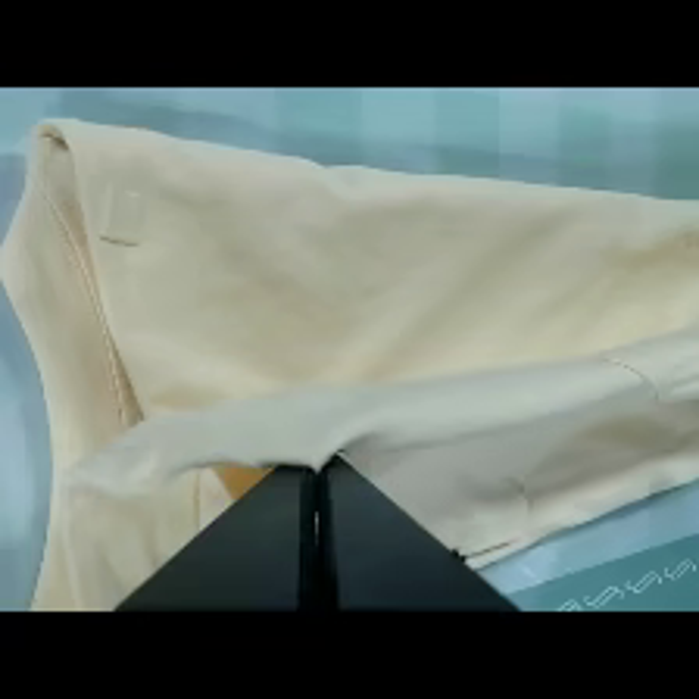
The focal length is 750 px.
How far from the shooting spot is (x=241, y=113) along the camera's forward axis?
27.5cm

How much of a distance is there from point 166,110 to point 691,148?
30.7 centimetres

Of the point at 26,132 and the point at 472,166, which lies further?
the point at 472,166

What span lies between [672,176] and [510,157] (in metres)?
0.124

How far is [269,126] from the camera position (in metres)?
0.281

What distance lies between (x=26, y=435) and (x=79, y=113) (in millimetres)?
106

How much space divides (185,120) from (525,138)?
0.557 ft

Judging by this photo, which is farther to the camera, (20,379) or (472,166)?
(472,166)

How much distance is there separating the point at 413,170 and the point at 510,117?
0.214ft

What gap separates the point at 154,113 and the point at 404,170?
0.354 feet

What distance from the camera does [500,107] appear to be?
0.344m

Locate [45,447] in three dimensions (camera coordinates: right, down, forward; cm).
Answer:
(-9.0, 2.8, 24.0)

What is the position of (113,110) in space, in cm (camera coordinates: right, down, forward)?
(-7.1, -8.4, 25.1)

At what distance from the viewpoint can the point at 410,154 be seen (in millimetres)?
316

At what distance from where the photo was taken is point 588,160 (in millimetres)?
376

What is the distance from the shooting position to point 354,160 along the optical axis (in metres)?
0.302

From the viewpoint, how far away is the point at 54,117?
0.787 ft

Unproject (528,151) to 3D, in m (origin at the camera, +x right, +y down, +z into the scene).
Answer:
(0.096, -0.100, 0.355)

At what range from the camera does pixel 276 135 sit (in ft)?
0.927

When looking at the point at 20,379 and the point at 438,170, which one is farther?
the point at 438,170

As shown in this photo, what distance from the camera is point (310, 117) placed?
0.290m
